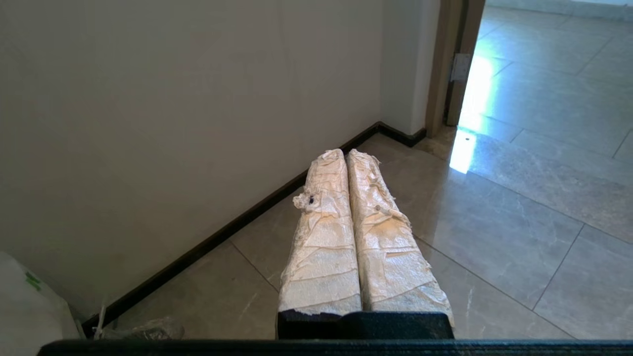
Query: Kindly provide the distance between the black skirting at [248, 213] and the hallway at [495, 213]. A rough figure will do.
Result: about 0.79m
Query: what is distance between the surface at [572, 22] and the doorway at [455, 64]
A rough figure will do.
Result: about 1.62m
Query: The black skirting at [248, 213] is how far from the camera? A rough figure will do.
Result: about 1.06m
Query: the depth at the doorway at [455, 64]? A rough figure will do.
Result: about 1.15m
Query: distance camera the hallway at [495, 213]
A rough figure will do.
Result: about 0.99m
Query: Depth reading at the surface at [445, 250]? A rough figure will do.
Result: about 0.91m
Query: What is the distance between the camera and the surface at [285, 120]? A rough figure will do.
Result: about 0.99m
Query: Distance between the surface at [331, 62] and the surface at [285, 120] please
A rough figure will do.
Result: about 0.24m
